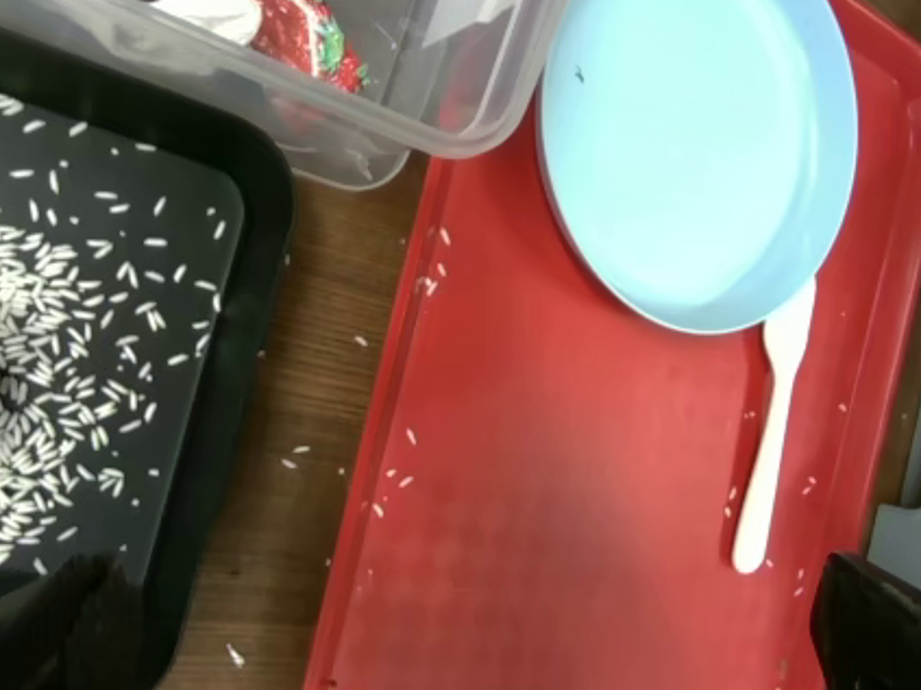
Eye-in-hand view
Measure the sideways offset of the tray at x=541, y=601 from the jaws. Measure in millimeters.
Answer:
30mm to the right or so.
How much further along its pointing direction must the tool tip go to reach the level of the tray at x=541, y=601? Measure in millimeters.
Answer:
Something like 164mm.
